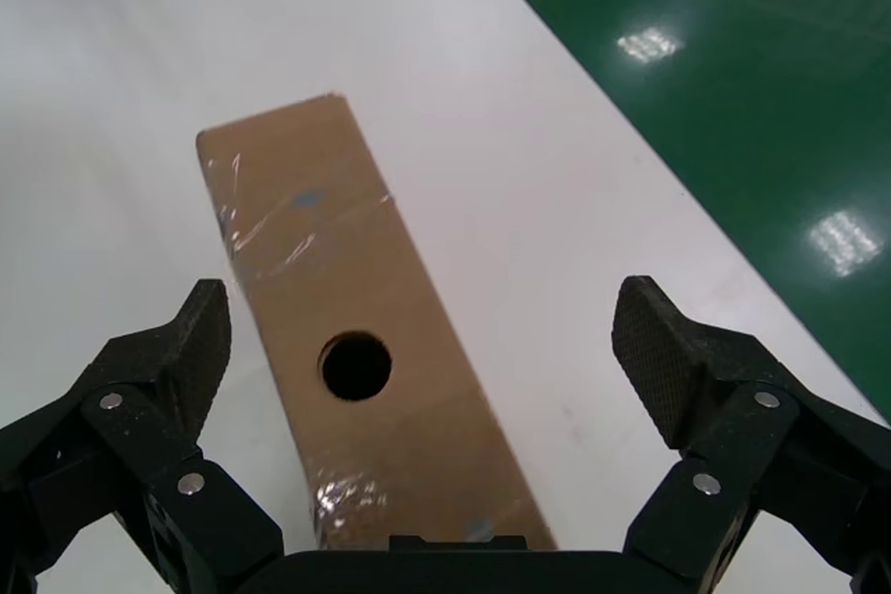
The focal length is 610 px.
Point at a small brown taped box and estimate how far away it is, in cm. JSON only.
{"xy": [414, 475], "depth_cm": 13.9}
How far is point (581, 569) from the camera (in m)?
0.067
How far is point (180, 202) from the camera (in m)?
0.413
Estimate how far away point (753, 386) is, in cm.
10.2
